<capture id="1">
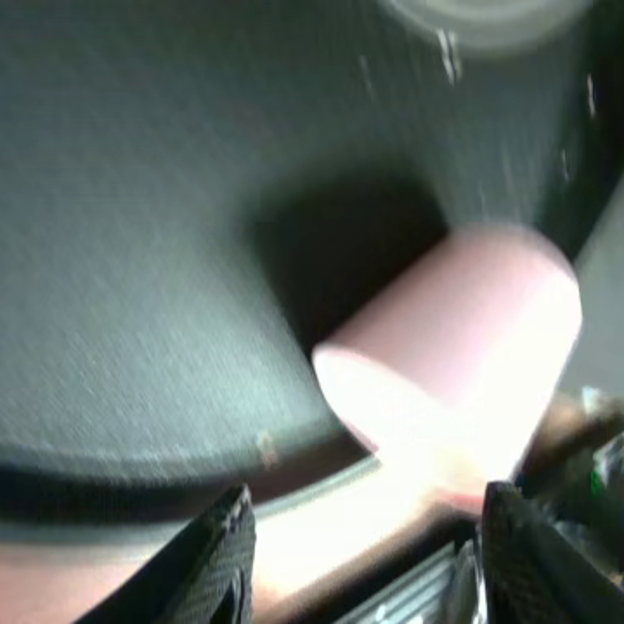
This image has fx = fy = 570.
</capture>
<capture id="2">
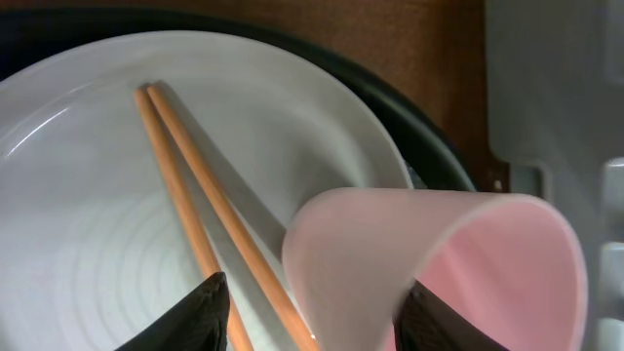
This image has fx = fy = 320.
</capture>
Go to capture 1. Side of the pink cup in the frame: right.
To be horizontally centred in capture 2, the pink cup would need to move left.
